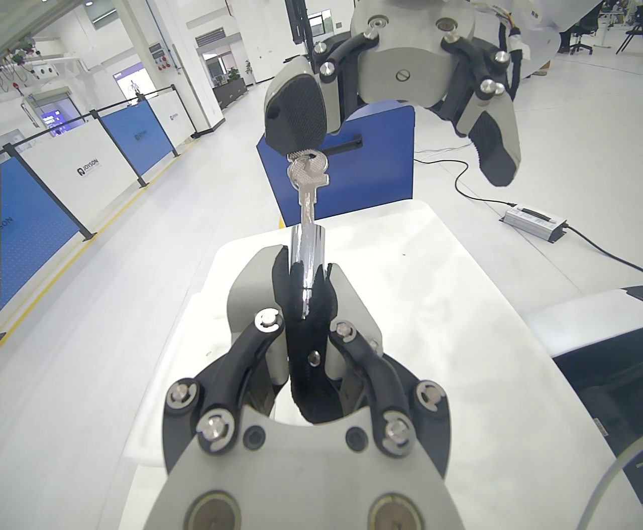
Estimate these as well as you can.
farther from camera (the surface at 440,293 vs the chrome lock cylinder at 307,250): The surface at 440,293
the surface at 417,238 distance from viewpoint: 53.3 centimetres
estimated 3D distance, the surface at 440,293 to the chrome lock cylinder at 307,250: 38.0 centimetres
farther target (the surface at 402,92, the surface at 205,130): The surface at 205,130
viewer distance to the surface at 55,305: 189.7 centimetres
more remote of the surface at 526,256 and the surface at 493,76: The surface at 526,256
